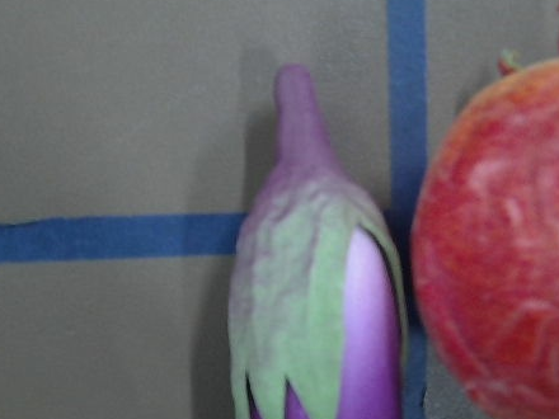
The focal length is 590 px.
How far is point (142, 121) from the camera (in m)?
0.134
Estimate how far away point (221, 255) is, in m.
0.141
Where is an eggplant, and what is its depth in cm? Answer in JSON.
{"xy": [316, 310], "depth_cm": 11.0}
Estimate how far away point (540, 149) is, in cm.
9.7
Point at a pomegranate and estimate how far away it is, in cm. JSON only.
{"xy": [553, 235], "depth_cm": 9.4}
